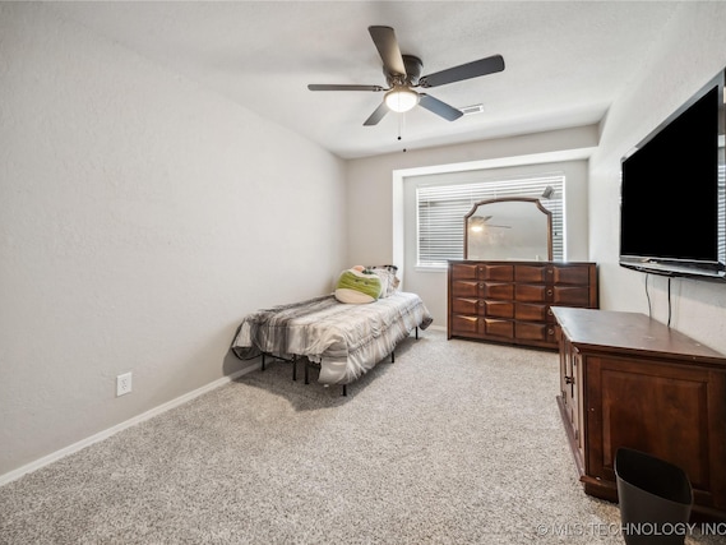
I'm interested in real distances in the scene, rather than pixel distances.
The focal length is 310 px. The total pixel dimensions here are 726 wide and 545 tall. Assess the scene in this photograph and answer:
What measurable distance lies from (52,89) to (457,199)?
13.0 ft

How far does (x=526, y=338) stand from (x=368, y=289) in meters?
1.83

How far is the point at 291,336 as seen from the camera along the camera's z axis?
8.09 feet

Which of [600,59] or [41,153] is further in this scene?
[600,59]

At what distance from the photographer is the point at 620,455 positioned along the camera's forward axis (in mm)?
1259

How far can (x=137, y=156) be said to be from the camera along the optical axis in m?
2.01

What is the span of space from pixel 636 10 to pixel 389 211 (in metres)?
2.81

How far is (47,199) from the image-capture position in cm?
162

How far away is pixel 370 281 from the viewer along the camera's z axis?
3.39m

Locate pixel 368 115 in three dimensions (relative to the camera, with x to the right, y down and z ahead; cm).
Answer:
(5, -153, 299)

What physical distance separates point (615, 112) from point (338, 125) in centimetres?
246

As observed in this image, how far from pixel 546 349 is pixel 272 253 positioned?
124 inches

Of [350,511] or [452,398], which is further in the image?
[452,398]

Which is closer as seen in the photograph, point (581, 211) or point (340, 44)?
point (340, 44)

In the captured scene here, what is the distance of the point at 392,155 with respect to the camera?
412cm

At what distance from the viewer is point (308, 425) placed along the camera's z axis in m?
1.96

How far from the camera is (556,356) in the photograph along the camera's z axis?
3198mm

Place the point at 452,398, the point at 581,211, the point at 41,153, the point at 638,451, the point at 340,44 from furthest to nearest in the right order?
the point at 581,211
the point at 452,398
the point at 340,44
the point at 41,153
the point at 638,451

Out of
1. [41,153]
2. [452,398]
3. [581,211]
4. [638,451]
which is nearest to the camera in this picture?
[638,451]

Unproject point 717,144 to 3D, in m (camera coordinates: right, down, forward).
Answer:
(1.28, -0.46, 1.11)

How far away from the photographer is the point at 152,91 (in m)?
2.10

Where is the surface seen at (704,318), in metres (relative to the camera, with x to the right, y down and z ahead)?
(1.48, 0.20, 1.34)

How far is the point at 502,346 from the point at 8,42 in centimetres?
438
